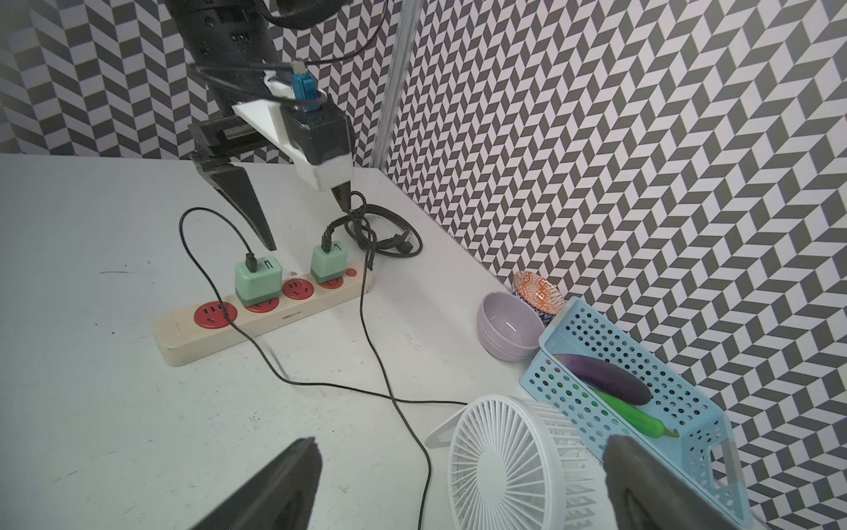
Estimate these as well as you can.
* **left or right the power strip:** Left.
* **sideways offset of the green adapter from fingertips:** 21.5 cm to the left.
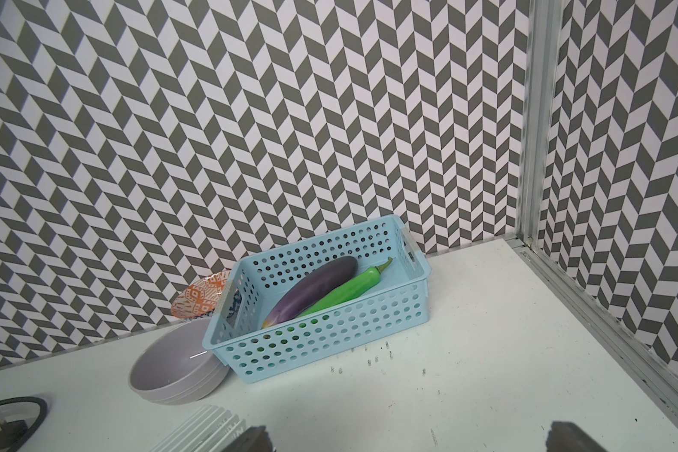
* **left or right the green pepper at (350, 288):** Left.
